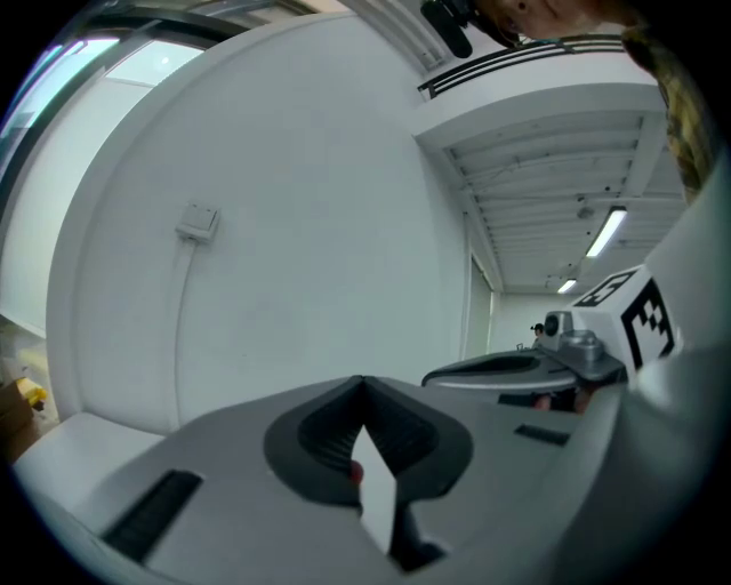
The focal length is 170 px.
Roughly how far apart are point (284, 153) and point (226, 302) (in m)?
0.461

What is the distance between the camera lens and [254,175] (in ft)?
1.197

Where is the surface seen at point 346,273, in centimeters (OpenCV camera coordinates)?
(-6.1, -6.2, 58.2)

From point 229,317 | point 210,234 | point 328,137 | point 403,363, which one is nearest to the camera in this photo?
point 210,234

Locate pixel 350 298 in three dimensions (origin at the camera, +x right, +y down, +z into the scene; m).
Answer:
(-0.050, 0.024, 0.591)

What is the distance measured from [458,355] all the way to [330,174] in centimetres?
165.5

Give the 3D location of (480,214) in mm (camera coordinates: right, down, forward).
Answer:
(1407, -945, 1755)

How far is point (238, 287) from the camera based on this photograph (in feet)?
1.183

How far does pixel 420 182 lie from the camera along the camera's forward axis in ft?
3.232

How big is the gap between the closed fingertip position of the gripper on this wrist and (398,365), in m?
0.741

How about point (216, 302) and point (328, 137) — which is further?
point (328, 137)

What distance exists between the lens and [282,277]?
0.437m

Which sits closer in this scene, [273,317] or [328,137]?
[273,317]

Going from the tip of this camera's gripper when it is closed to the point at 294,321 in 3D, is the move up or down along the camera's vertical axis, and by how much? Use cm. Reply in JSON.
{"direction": "down", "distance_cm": 3.0}

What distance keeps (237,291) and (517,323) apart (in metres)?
5.010

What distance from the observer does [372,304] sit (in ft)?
2.181

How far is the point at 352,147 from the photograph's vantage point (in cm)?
59.6

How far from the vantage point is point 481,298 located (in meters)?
2.757

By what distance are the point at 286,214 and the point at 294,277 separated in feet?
0.595

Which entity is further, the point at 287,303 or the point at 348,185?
the point at 348,185

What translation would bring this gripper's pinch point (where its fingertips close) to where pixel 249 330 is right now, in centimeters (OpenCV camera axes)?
(-29.2, 4.3, 26.5)

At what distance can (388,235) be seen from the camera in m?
0.740

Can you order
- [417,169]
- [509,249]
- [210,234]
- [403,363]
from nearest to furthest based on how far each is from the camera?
[210,234] < [403,363] < [417,169] < [509,249]

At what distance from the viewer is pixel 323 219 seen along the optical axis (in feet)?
1.709

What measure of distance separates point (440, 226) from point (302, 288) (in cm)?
108.4

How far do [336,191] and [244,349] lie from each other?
56.4 centimetres

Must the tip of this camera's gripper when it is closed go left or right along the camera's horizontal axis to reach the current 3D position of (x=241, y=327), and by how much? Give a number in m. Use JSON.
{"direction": "left", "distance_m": 0.307}
